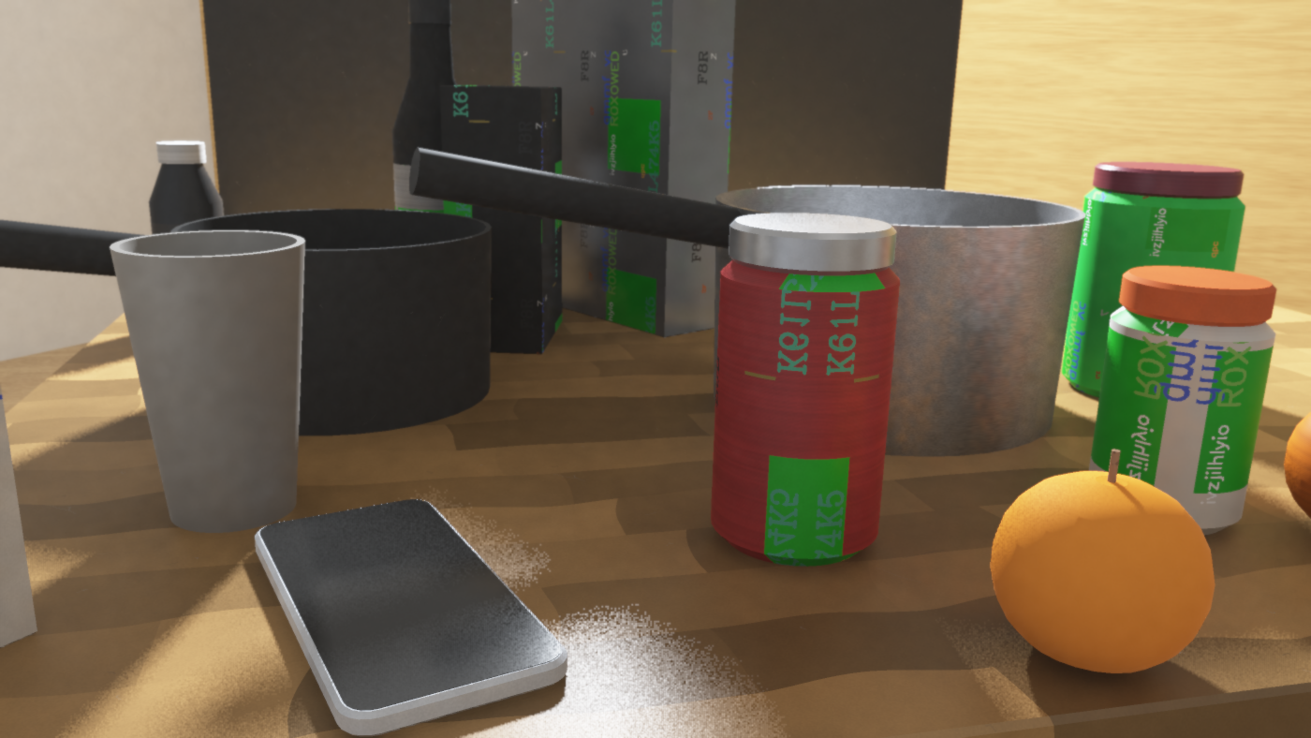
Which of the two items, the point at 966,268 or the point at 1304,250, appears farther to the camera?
the point at 1304,250

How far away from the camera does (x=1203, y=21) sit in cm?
250.0

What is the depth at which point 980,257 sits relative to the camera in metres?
0.492

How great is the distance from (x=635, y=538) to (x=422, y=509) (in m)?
0.087

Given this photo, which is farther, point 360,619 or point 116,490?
point 116,490

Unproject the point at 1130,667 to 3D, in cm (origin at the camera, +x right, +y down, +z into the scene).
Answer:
(14.3, 8.9, 31.2)

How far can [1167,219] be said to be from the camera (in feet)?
1.901

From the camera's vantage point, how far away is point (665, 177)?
2.364 ft

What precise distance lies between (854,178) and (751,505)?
1.140 meters

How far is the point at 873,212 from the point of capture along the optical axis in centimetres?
67.9

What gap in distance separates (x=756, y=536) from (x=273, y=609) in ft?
0.570

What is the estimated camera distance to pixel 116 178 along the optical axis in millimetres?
3889

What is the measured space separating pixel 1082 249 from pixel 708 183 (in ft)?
0.840

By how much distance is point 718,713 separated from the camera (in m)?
0.303

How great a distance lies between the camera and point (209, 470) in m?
0.404

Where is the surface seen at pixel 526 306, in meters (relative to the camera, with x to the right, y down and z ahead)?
(-0.085, -0.041, 0.686)

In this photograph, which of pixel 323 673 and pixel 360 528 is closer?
pixel 323 673
